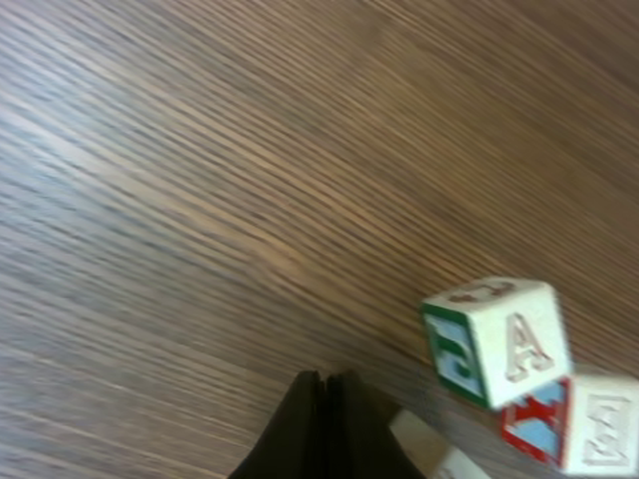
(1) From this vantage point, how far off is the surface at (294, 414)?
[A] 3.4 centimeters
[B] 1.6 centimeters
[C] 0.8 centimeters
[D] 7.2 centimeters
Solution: D
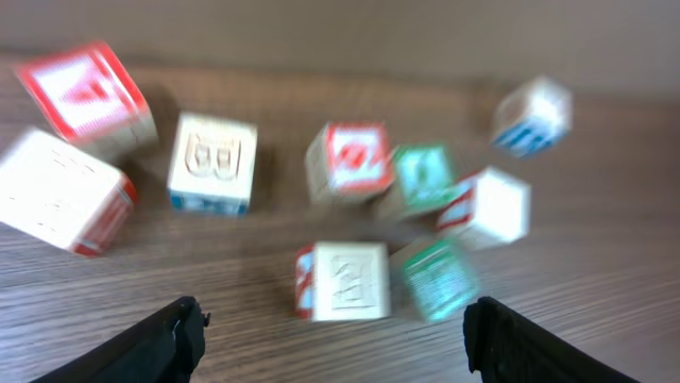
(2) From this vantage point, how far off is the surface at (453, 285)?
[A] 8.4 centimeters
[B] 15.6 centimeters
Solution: B
